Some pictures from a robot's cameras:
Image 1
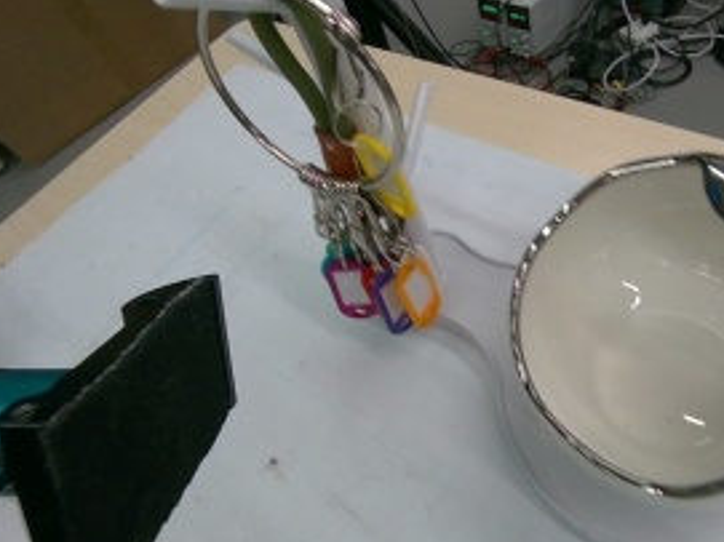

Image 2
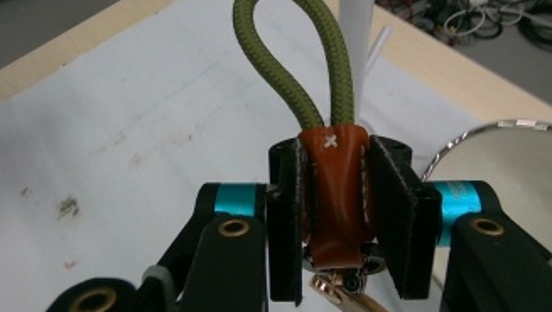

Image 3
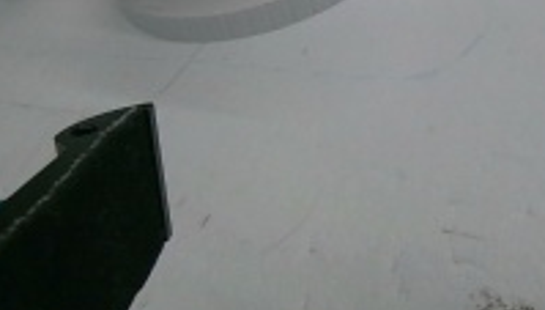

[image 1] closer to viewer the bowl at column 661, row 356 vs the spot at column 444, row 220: the bowl at column 661, row 356
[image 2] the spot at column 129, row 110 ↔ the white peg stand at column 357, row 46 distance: 10.8 inches
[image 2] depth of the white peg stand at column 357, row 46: 8.8 inches
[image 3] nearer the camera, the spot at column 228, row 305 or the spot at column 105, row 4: the spot at column 228, row 305
